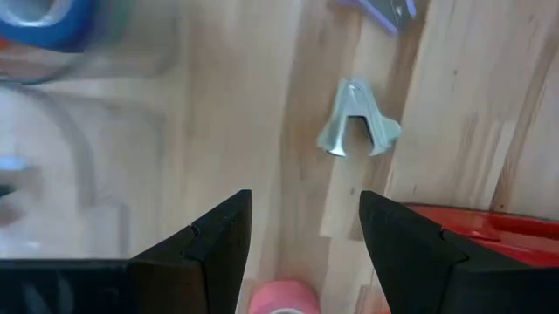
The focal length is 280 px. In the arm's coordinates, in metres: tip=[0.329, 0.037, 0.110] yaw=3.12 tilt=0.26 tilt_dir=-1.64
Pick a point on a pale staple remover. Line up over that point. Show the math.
Pale staple remover: at (356, 103)
Going straight down, the gripper lands at: (293, 172)
Error right in the image: about 0.043 m
Error up in the image: about 0.050 m
Image right, in the arm's axes = (cos(yaw), sin(yaw)) = (cos(3.12), sin(3.12)) = (-1.000, 0.022)
Image up, in the arm's axes = (-sin(yaw), cos(yaw)) = (-0.022, -1.000)
Move = error right * image right + error up * image up = 0.043 * (-1.000, 0.022) + 0.050 * (-0.022, -1.000) = (-0.044, -0.049) m
New position = tip + move = (0.329, 0.037) + (-0.044, -0.049) = (0.285, -0.012) m
Distance to move = sqrt((-0.044)^2 + (-0.049)^2) = 0.066 m
Lined up before the move (within 0.02 m)? 0.066 >= 0.02, so no
